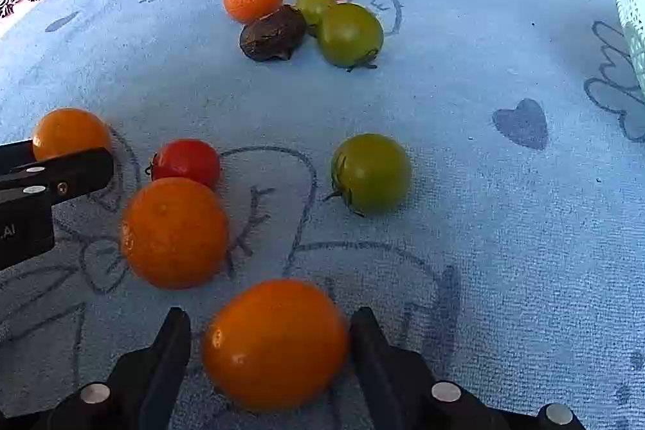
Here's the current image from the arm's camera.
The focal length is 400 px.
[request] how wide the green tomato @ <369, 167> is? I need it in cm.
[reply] 2.9 cm
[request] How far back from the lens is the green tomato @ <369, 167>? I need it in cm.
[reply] 13.2 cm
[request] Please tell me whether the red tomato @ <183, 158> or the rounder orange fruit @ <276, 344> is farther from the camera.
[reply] The red tomato
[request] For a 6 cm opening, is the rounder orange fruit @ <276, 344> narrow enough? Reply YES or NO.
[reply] YES
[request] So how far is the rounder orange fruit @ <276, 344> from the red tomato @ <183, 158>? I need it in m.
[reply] 0.085 m
